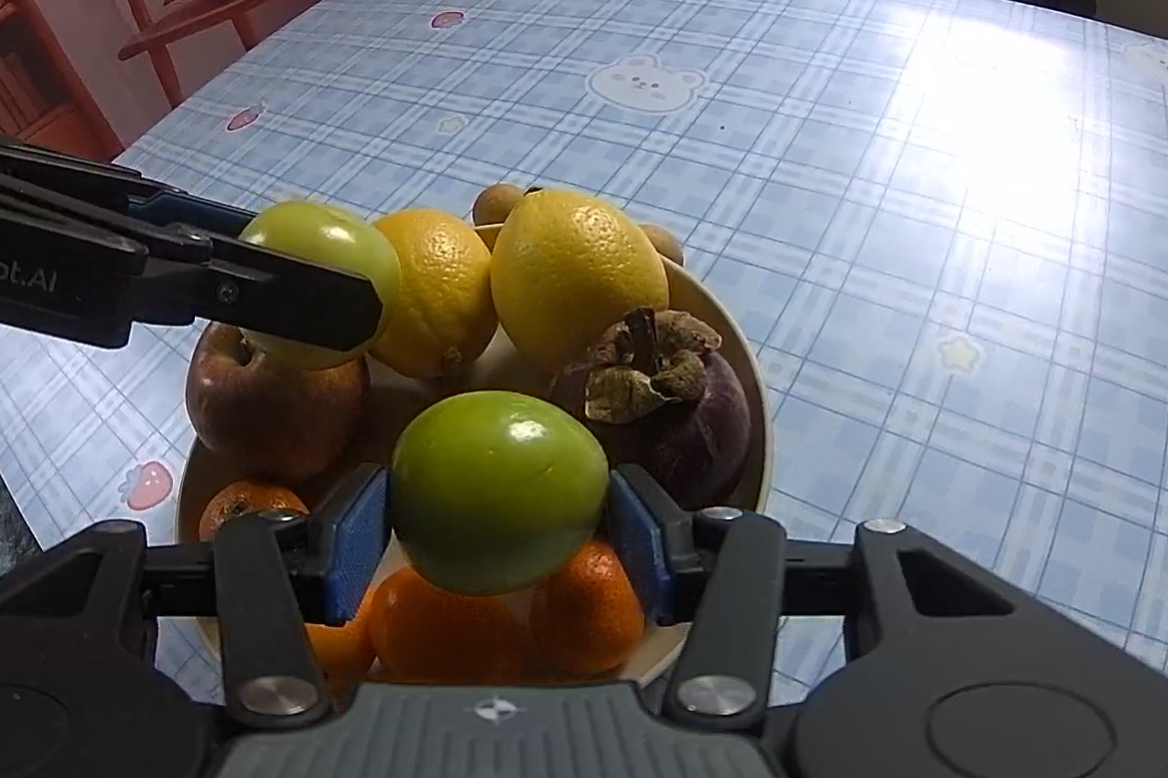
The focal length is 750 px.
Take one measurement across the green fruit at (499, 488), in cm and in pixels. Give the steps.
Real span: about 3.9 cm
Opposite edges: (499, 390), (499, 593)
Span in pixels = 593 - 390 = 203 px
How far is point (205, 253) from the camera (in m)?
0.15
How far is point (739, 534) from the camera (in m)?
0.09
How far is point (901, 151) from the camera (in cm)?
30.4
